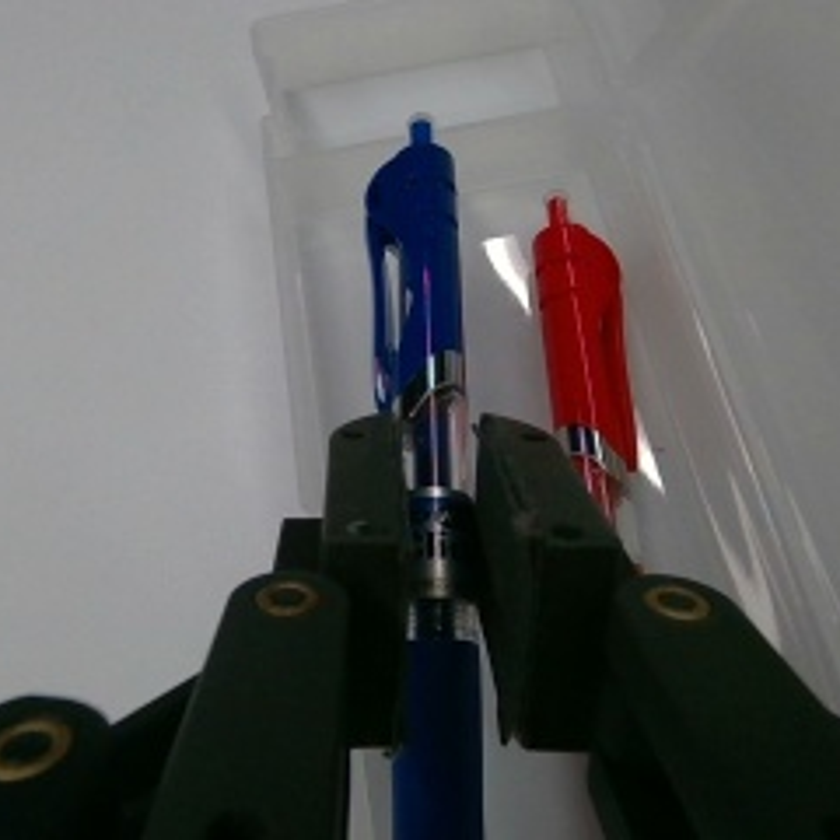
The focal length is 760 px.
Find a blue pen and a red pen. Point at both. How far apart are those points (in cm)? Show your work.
Blue pen: at (407, 194), depth ≈ 12.6 cm
Red pen: at (579, 278), depth ≈ 14.4 cm
Gap in the image plane ≈ 3.5 cm
Depth gap = 14.4 - 12.6 = 1.8 cm
Distance = sqrt(gap in the image plane^2 + depth gap^2) = sqrt(3.5^2 + 1.8^2) = 3.9 cm
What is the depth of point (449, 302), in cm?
11.5
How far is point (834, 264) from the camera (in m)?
0.15
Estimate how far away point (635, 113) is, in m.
0.17
